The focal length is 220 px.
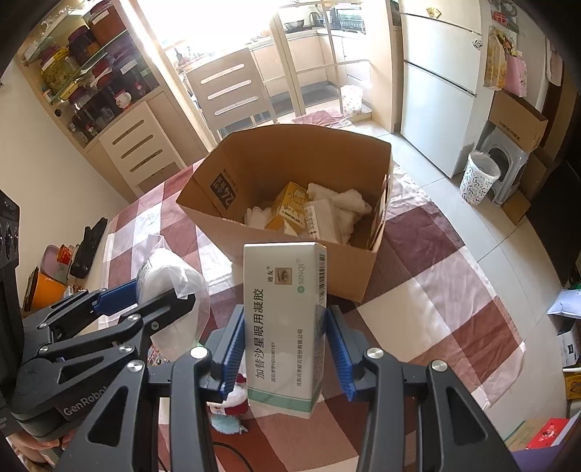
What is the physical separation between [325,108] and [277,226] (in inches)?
83.46

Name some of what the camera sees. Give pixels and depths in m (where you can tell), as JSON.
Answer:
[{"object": "patterned bin", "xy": [479, 178]}, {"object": "yellow carton", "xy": [288, 208], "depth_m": 0.324}, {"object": "cardboard box", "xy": [345, 271], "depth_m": 0.211}]

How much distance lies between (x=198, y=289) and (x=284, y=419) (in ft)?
0.807

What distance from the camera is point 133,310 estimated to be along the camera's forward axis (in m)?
0.101

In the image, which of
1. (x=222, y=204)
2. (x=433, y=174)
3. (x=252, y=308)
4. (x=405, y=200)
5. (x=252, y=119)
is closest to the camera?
(x=252, y=308)

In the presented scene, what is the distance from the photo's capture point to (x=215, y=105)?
0.967 metres

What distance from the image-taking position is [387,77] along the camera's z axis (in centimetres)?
109.9

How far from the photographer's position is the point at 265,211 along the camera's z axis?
0.370 meters

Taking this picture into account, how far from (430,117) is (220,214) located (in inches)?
58.66

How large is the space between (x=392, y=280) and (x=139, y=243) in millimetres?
562

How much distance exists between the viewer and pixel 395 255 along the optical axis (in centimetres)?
31.9

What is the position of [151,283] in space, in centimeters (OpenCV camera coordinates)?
(-8.4, 2.0, 12.0)

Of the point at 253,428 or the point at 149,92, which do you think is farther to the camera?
the point at 149,92

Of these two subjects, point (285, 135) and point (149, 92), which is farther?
point (149, 92)

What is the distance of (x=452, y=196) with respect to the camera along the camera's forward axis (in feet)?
3.653

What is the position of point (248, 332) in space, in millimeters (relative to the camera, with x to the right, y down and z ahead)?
(-18, 40, 103)

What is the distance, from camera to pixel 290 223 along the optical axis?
1.044ft

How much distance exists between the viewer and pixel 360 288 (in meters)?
0.245
